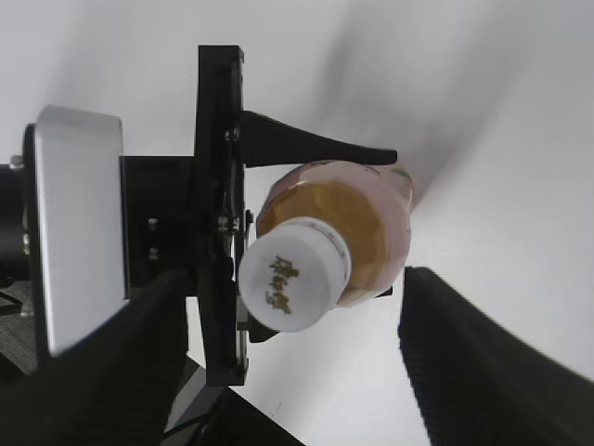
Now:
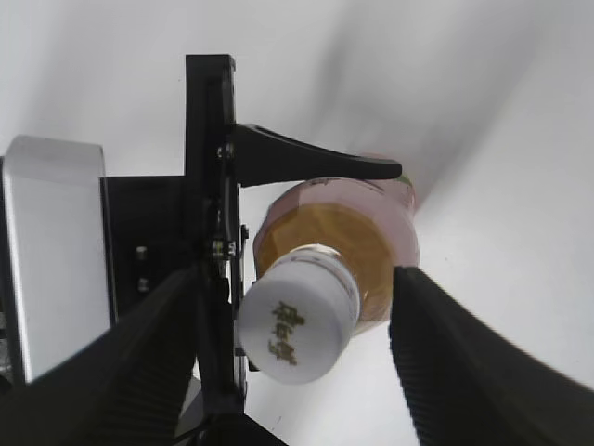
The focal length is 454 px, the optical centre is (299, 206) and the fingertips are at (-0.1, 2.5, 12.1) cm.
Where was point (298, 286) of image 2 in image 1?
[294, 242]
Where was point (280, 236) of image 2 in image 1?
[281, 210]
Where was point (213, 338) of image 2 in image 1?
[217, 312]
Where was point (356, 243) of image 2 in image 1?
[351, 218]
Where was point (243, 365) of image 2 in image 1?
[245, 340]
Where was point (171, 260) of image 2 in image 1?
[180, 233]
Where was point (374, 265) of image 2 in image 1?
[366, 236]
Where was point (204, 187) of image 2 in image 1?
[212, 168]
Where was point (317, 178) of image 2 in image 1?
[317, 161]
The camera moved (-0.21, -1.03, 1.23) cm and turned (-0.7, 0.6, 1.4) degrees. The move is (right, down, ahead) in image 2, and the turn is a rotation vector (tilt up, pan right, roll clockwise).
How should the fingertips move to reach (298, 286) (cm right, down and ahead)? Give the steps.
Match in image 1: (294, 242)
Lens distortion: small
Corrected for the turn = (294, 242) rotated by (0.7, -0.6, -1.4) degrees = (290, 237)
Parallax in y = 237 − 286 = -49 px
Pixels from centre = 237 − 206 = 31 px
Depth = (focal length × move down − pixels from centre × move ahead) / parallax = (454 × (-1.03) − 31 × 1.23) / (-49) = (-467.62 − 38.13) / (-49) = -505.75 / (-49) = 10.3 cm
Right of the camera = (x − centre x) × depth / focal length = (298 − 299) × 10.3 / 454 = 0.0 cm
Down from the camera = (y − centre y) × depth / focal length = (286 − 206) × 10.3 / 454 = 1.8 cm
From the fingertips = (right, down, depth) − fingertips = (0.0, 1.8, 10.3) − (-0.1, 2.5, 12.1) = (0.1, -0.7, -1.8) cm
Between the fingers? maybe
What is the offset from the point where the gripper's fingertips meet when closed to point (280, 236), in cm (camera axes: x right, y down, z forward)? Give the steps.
Match in image 1: (281, 210)
Lens distortion: small
Corrected for the turn = (281, 210) rotated by (0.7, -0.6, -1.4) degrees = (276, 205)
Parallax in y = 205 − 236 = -31 px
Pixels from centre = 205 − 206 = -1 px
Depth = (focal length × move down − pixels from centre × move ahead) / parallax = (454 × (-1.03) − (-1) × 1.23) / (-31) = (-467.62 − (-1.23)) / (-31) = -466.39 / (-31) = 15.0 cm
Right of the camera = (x − centre x) × depth / focal length = (280 − 299) × 15.0 / 454 = -0.6 cm
Down from the camera = (y − centre y) × depth / focal length = (236 − 206) × 15.0 / 454 = 1.0 cm
From the fingertips = (right, down, depth) − fingertips = (-0.6, 1.0, 15.0) − (-0.1, 2.5, 12.1) = (-0.5, -1.5, 2.9) cm
Between the fingers? no
